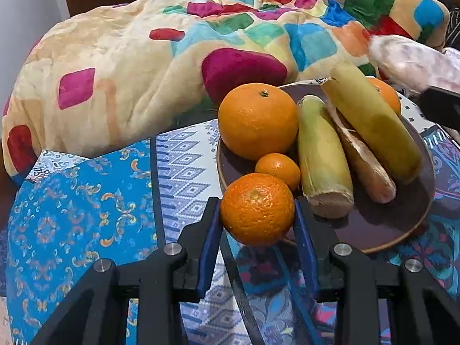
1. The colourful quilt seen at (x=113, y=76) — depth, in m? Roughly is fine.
0.38 meters
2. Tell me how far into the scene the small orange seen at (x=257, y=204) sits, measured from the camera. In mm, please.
103 millimeters
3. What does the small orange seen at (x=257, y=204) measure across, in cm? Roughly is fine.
3 centimeters
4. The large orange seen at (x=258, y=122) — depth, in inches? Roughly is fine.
7 inches
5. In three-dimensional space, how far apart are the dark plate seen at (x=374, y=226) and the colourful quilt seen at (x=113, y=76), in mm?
457 millimeters
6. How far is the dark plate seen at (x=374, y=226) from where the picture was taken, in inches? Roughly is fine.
6 inches
